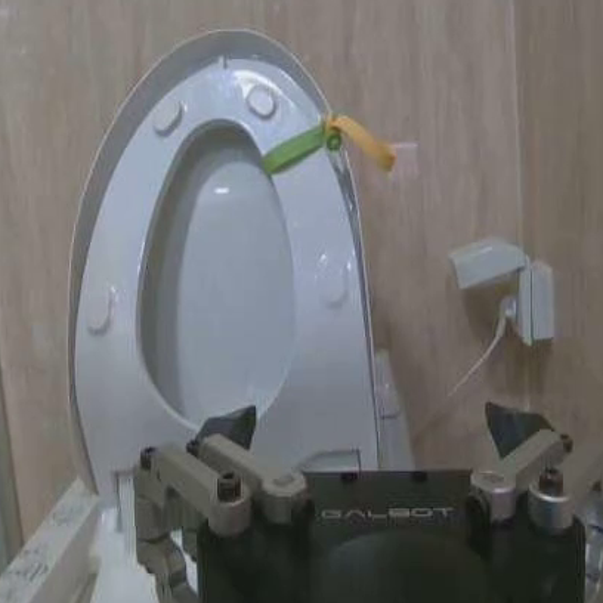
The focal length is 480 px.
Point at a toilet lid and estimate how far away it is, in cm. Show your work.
Location: (217, 294)
Edges: (71, 274), (359, 242)
Apparent size = √((359 − 71)² + (274 − 242)²) = 290 px
Actual size ≈ 36.8 cm
Depth = focal length × actual size ÷ apparent size = 480 × 36.8 ÷ 290 = 60.9 cm
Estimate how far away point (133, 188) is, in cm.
62.2
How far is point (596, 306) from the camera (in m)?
0.635
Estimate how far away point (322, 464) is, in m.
0.592
